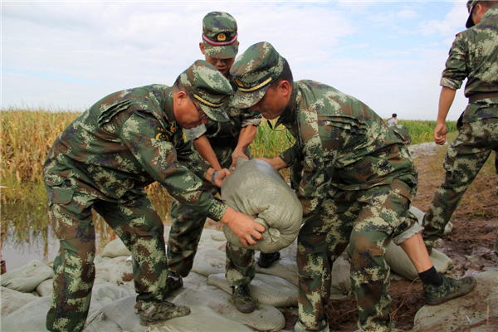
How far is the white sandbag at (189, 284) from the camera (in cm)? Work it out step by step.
Edge pixels: (166, 299), (206, 278)
True size ≈ 38.0 cm
Size in the image = √((206 − 166)² + (299 − 278)²) = 45 px
Focal length ≈ 340 px
Depth = focal length × true size ÷ size in the image = 340 × 38.0 ÷ 45 = 287.1 cm
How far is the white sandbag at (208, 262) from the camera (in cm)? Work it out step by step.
Edge pixels: (193, 262), (225, 262)
True size ≈ 30.4 cm
Size in the image = 225 − 193 = 32 px
Depth = focal length × true size ÷ size in the image = 340 × 30.4 ÷ 32 = 323.0 cm
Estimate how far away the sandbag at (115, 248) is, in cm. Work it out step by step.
Edge pixels: (100, 254), (130, 254)
True size ≈ 33.6 cm
Size in the image = 130 − 100 = 30 px
Depth = focal length × true size ÷ size in the image = 340 × 33.6 ÷ 30 = 380.8 cm
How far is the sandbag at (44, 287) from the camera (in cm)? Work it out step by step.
Edge pixels: (45, 280), (45, 296)
True size ≈ 14.2 cm
Size in the image = 296 − 280 = 16 px
Depth = focal length × true size ÷ size in the image = 340 × 14.2 ÷ 16 = 301.8 cm
